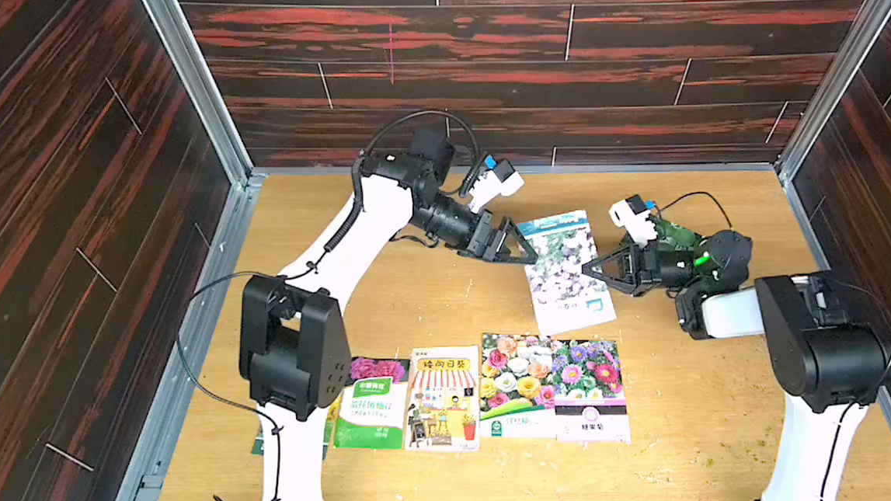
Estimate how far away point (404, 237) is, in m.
0.75
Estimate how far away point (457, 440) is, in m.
0.87
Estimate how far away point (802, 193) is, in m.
1.24
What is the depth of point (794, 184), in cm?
126.0
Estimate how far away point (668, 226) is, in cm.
112.5
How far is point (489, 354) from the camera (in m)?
0.95
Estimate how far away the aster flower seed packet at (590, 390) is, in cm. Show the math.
Physical size ≈ 11.4 cm
Opposite edges: (554, 392), (625, 389)
Apparent size = √((625 - 554)² + (392 - 389)²) = 71 px
Focal length ≈ 570 px
Distance = focal length · physical size / apparent size = 570 · 11.4 / 71 = 91.5 cm
